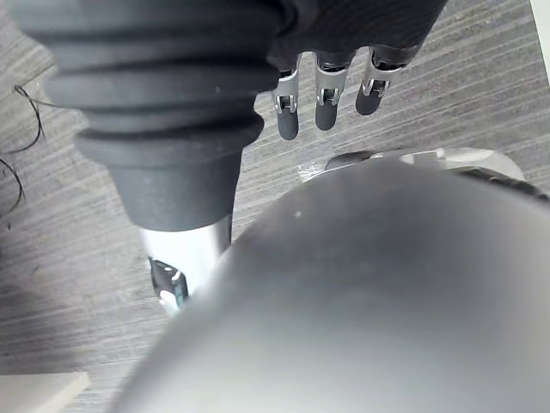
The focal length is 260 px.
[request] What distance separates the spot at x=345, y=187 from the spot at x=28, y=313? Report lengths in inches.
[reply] 56 inches
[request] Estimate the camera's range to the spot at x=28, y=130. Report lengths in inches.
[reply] 34 inches
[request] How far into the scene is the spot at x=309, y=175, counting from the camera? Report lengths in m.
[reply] 0.59 metres
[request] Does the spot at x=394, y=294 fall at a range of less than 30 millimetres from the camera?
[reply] No
